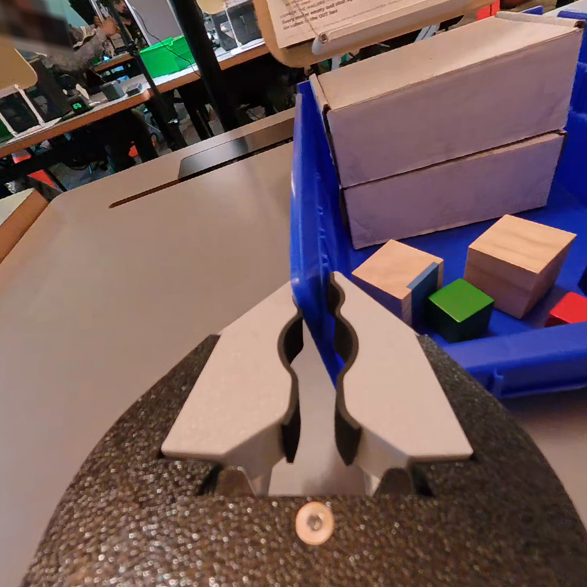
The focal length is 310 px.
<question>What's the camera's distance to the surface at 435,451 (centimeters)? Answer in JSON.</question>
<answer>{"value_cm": 6.1}</answer>
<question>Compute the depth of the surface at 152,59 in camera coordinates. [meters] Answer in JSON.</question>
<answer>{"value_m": 1.581}</answer>
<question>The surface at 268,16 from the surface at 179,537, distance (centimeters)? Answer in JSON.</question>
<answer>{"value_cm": 56.3}</answer>
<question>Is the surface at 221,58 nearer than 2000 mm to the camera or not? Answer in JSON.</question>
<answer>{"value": true}</answer>
